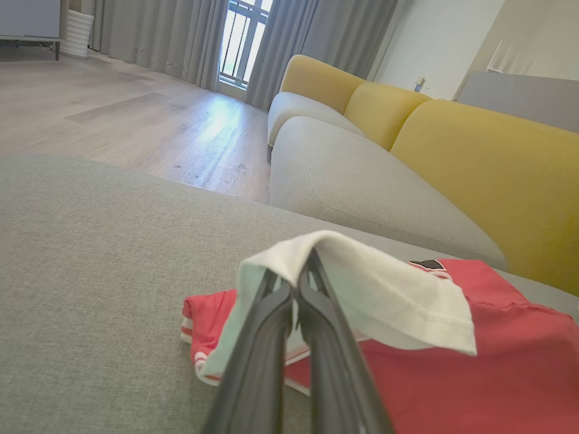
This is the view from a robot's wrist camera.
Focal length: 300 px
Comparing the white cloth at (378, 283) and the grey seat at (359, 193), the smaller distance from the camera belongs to the white cloth.
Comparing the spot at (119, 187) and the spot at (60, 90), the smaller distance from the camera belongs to the spot at (119, 187).
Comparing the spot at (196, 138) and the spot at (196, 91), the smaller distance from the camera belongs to the spot at (196, 138).
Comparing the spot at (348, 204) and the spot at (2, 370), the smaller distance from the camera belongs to the spot at (2, 370).
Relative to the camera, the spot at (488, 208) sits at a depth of 0.87 m.
